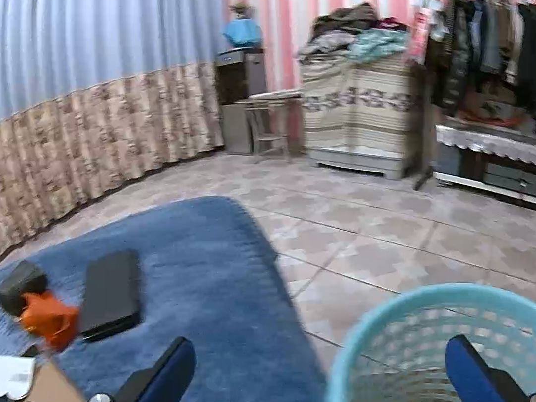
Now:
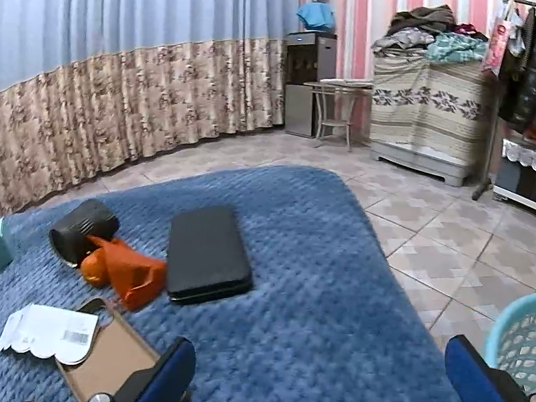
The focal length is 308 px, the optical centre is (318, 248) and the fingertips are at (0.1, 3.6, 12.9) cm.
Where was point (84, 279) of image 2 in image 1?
[26, 329]
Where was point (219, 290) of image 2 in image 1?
[115, 327]
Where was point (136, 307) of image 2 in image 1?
[61, 347]
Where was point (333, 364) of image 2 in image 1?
[194, 380]
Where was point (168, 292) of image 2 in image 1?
[80, 333]
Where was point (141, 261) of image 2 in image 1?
[60, 310]
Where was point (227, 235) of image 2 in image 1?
[124, 277]
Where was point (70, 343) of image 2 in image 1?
[17, 383]
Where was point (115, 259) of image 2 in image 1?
[40, 311]
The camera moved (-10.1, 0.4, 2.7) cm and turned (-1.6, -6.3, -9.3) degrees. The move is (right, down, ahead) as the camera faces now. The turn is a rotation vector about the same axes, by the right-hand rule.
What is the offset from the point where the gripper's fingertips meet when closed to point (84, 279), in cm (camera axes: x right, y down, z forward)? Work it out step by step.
Match in image 1: (26, 329)
Lens distortion: too large to triangulate
Estimated depth ≈ 24.3 cm
Right of the camera ≈ -23.8 cm
Down from the camera ≈ 3.1 cm
From the fingertips = (right, down, depth) - fingertips = (-23.8, 3.1, 24.3) - (0.1, 3.6, 12.9) = (-23.9, -0.5, 11.4) cm
Would the fingertips close on that exact spot? no
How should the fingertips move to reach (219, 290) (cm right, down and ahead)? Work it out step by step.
Match in image 1: (115, 327)
Lens distortion: too large to triangulate
Estimated depth ≈ 24.7 cm
Right of the camera ≈ -8.4 cm
Down from the camera ≈ 3.6 cm
From the fingertips = (right, down, depth) - fingertips = (-8.4, 3.6, 24.7) - (0.1, 3.6, 12.9) = (-8.5, 0.0, 11.8) cm
Would the fingertips close on that exact spot? no
